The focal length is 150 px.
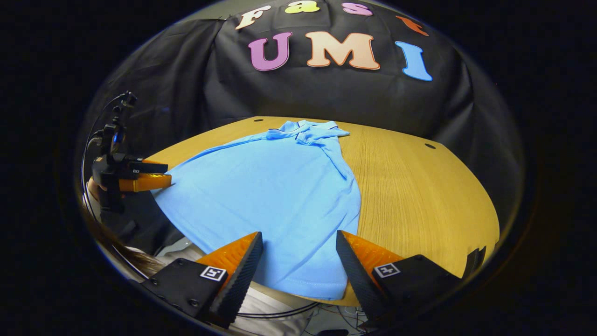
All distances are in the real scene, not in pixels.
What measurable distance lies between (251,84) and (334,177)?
0.854m

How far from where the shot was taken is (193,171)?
27.6 cm

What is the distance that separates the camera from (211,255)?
85 mm

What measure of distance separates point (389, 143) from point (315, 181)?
1.173 ft

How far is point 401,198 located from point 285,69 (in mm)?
840

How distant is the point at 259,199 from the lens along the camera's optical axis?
209 millimetres

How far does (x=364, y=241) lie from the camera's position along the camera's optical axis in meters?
0.111

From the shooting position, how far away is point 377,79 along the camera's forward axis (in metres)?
0.507

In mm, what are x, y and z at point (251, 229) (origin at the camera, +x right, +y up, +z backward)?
(-56, -78, -160)

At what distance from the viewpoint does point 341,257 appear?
11.9 centimetres

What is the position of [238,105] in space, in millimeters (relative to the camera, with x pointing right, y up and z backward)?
(-400, 504, -839)

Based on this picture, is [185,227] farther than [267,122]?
No

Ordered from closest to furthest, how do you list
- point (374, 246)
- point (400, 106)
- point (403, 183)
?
point (374, 246), point (403, 183), point (400, 106)

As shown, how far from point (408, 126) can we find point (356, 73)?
40.1 centimetres

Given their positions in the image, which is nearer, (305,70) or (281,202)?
(281,202)

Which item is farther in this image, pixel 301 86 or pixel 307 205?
pixel 301 86

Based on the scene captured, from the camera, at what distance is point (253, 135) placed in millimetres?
454

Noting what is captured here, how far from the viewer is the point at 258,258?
4.54 inches

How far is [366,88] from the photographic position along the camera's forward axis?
1.837 feet

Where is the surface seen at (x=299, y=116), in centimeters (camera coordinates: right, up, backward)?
(0.7, 35.2, -78.6)

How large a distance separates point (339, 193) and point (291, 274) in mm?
144

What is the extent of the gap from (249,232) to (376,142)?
0.462 metres

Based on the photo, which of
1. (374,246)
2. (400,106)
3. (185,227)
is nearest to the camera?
(374,246)
